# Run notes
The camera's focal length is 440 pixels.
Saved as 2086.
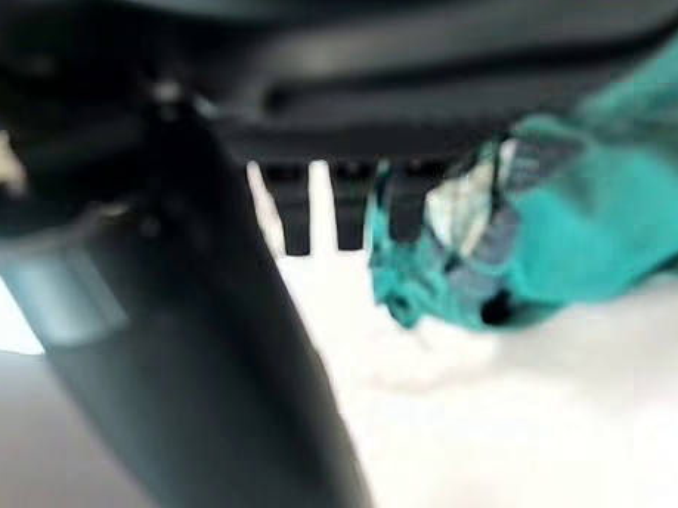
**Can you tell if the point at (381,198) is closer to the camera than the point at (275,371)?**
No.

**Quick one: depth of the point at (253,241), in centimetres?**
Roughly 6.4 centimeters.

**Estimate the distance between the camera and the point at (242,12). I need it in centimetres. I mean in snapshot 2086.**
Roughly 4.7 centimeters.

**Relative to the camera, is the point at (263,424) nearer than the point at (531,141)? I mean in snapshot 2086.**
Yes.

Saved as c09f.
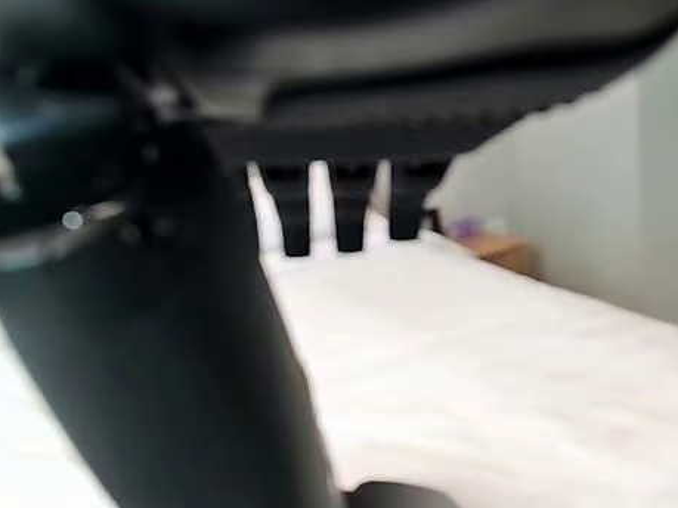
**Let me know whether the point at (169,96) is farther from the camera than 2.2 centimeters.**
Yes.

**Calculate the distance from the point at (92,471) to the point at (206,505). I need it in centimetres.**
Roughly 1.7 centimeters.

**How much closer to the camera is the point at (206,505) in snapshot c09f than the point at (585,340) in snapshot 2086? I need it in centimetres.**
14.3 centimeters.

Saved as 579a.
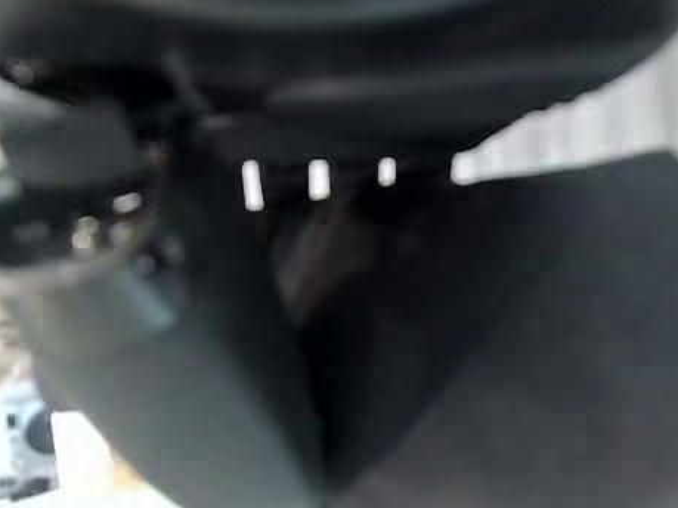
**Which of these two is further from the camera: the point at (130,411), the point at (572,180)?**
The point at (572,180).

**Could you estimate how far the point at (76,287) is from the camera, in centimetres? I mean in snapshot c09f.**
Roughly 5.1 centimeters.

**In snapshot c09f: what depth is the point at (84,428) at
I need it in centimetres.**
Roughly 6.0 centimeters.

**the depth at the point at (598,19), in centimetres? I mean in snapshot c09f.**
Roughly 4.9 centimeters.

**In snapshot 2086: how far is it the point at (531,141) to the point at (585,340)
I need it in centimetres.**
Roughly 10.3 centimeters.

